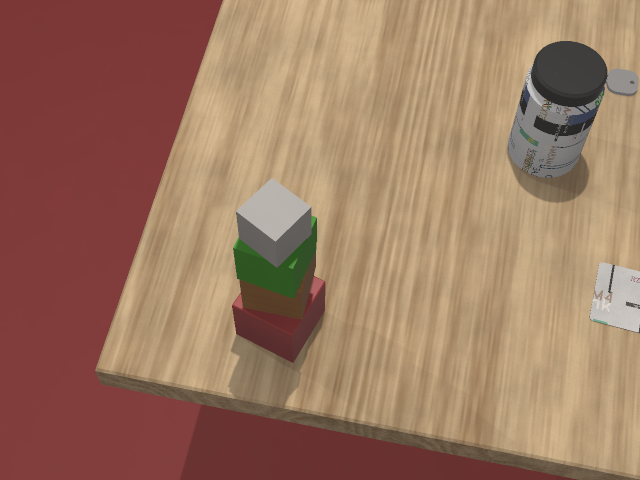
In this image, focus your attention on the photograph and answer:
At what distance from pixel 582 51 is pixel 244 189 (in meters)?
0.291

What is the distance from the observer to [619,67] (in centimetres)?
90.6

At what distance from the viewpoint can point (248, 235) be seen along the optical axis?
2.099ft

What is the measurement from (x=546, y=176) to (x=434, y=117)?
0.365 ft

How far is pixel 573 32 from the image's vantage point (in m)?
0.927

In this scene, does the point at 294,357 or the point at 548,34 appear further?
the point at 548,34

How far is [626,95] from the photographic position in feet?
2.918

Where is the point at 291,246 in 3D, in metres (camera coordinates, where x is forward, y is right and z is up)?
(0.642, -0.018, -0.004)

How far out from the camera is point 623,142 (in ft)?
2.835

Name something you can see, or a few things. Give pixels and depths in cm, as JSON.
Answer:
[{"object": "jar", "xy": [557, 108], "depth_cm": 76.4}]

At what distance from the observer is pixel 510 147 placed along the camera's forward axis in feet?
2.768

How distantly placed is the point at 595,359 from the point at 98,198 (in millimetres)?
1105

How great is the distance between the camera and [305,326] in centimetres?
74.1

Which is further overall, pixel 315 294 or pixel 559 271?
pixel 559 271

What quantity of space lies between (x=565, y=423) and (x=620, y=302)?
113 millimetres

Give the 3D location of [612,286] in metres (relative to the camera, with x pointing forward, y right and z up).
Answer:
(0.792, 0.231, -0.037)

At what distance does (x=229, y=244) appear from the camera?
2.657 feet
